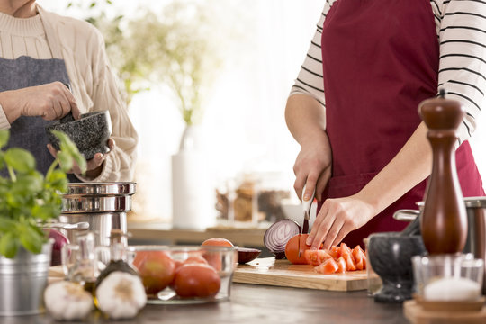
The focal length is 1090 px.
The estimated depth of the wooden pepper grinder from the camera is 1.39 metres.
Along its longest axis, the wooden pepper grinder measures 0.21 metres.
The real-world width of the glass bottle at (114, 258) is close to 0.06 metres.
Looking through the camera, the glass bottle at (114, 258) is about 1.43 metres away.
